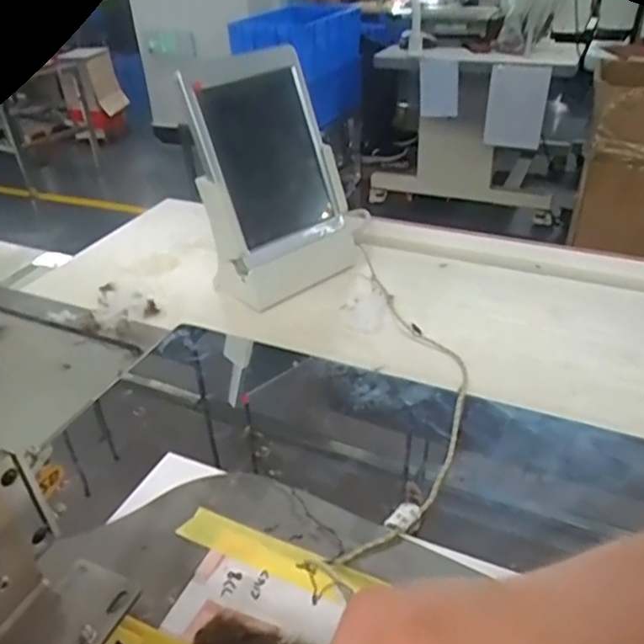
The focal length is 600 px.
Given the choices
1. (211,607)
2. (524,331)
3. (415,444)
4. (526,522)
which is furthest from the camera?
(524,331)

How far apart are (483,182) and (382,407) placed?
7.523 ft

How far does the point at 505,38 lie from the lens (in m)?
2.456

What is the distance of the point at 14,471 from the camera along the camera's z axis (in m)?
0.322

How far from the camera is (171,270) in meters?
0.739

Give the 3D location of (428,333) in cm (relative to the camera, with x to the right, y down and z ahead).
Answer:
(10.7, 1.2, 60.4)

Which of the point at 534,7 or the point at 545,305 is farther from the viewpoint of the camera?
the point at 534,7

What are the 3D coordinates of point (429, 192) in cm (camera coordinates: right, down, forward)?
(51.4, -61.8, 286.2)

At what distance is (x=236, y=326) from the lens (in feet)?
2.074

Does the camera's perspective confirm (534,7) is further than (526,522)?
Yes

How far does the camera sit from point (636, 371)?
55.0 cm

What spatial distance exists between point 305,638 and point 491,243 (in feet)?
1.711

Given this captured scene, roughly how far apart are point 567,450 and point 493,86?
2.237m

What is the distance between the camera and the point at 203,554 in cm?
38.9

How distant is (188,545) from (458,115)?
8.374ft

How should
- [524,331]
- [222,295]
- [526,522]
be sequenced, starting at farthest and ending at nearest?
[222,295] → [524,331] → [526,522]

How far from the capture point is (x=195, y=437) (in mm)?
473

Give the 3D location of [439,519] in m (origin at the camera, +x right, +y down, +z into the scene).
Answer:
(0.079, 0.133, 0.405)

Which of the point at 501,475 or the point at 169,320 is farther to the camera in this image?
the point at 169,320

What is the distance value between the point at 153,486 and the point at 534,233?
8.504 feet

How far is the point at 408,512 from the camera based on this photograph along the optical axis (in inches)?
15.84

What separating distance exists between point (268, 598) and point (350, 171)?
2.666 meters

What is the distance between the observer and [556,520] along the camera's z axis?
0.398m
